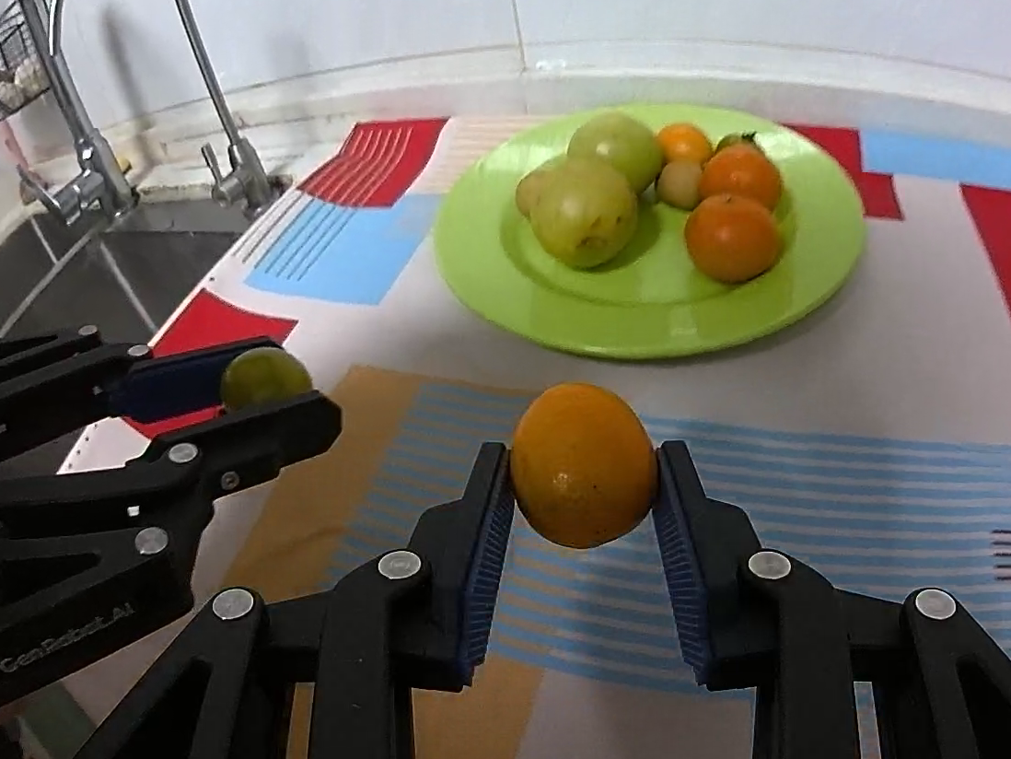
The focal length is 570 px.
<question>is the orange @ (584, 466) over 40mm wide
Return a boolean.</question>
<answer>False</answer>
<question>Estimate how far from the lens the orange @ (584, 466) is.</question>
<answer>About 10.0cm.</answer>
